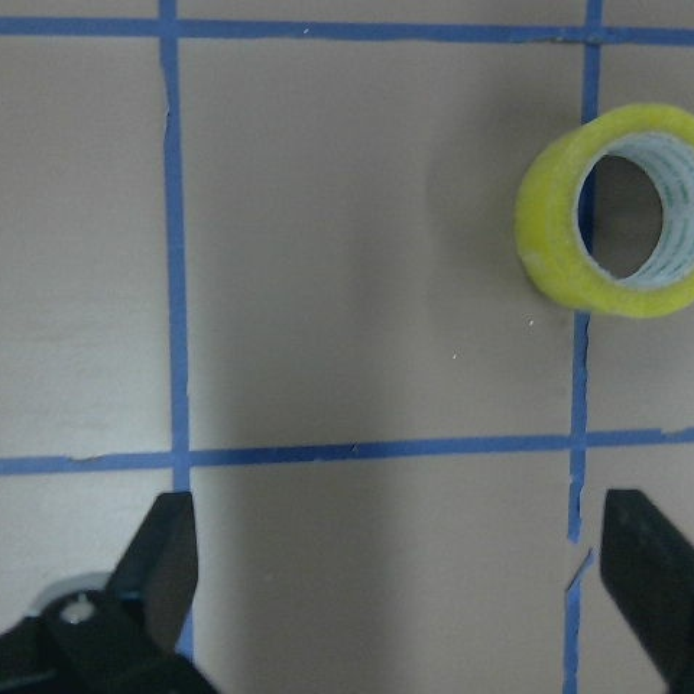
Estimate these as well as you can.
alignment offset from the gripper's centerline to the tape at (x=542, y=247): right 8.6 centimeters / up 4.7 centimeters
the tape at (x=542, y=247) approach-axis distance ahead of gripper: 21.5 centimeters
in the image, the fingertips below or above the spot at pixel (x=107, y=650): above
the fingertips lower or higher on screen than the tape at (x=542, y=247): lower
